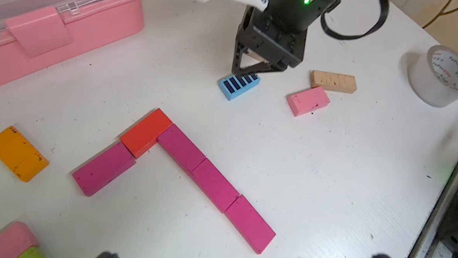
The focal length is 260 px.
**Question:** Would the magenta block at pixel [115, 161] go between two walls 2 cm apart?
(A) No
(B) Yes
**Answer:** (A)

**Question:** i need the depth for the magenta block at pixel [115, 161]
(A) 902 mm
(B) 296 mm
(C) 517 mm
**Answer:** (B)

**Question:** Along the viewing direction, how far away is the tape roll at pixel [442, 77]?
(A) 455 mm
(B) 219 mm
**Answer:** (A)

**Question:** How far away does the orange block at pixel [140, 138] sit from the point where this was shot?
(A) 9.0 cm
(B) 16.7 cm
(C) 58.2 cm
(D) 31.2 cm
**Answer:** (D)

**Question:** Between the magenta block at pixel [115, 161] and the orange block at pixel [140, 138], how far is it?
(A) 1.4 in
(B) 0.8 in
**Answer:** (A)

